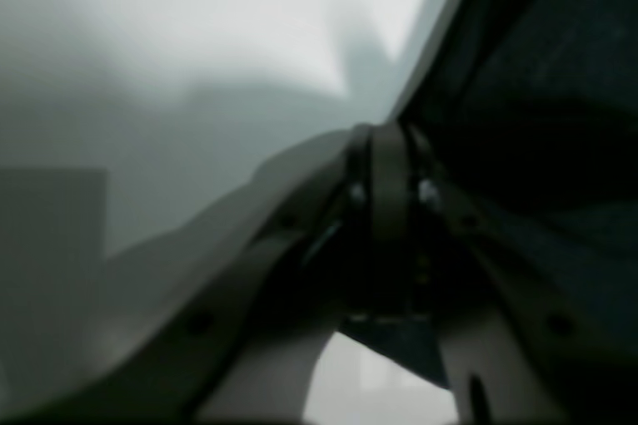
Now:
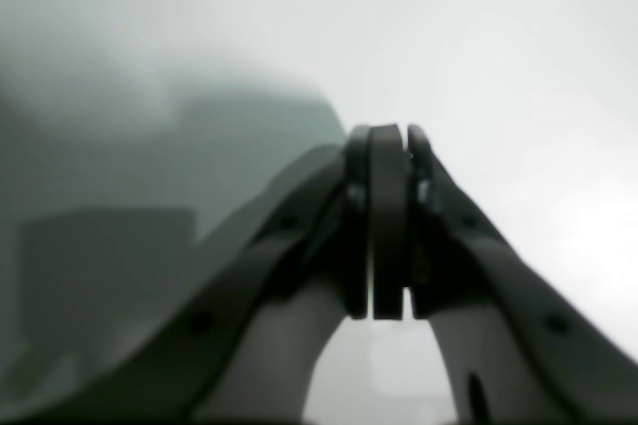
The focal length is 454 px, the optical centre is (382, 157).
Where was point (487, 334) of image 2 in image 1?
on the gripper
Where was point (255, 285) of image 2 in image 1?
on the gripper
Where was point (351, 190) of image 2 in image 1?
on the gripper
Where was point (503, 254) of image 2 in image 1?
on the gripper
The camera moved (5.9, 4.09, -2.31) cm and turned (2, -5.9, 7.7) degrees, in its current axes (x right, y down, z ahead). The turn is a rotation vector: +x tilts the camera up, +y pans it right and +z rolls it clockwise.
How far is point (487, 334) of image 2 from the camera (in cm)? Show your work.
In image 1: it moves with the camera, so can't triangulate
Depth ~ 7.0 cm
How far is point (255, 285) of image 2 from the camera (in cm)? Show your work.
In image 1: it moves with the camera, so can't triangulate
Depth ~ 6.9 cm
